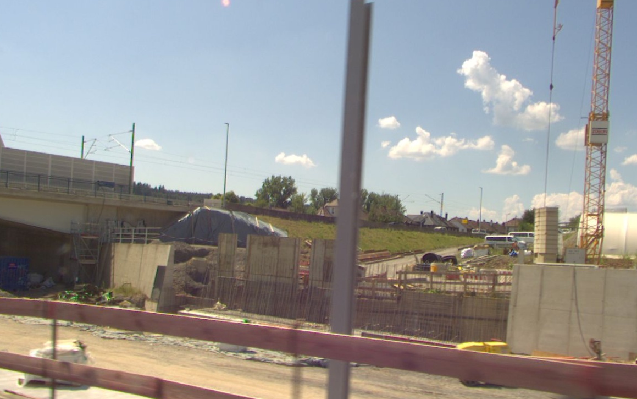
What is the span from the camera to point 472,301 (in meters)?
29.9

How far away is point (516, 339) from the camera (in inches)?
985

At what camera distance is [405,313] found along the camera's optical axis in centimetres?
3158

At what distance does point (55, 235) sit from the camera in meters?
49.0

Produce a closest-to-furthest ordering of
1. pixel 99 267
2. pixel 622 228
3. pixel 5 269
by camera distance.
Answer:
pixel 5 269 < pixel 99 267 < pixel 622 228

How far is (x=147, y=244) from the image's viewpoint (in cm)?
4048

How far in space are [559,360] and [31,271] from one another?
46489mm

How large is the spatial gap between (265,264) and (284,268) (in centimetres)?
161

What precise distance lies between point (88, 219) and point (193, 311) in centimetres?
1780

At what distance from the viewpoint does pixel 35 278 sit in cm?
4615

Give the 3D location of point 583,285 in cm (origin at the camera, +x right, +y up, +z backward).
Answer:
(1197, -375, -2434)

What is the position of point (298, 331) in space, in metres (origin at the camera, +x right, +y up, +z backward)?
(-1.14, -7.01, -29.39)

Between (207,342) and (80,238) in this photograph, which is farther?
(80,238)

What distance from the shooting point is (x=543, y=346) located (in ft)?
80.0

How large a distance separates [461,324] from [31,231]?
41.3 metres

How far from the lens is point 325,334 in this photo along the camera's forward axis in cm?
2857

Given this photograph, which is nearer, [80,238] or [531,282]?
[531,282]

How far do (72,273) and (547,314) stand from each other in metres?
39.7

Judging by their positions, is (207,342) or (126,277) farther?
(126,277)

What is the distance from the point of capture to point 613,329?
23248 millimetres

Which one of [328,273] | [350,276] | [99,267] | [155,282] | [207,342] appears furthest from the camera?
[99,267]

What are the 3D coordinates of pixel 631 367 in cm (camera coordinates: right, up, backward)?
(1280, -659, -2183)

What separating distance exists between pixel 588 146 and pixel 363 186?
126ft
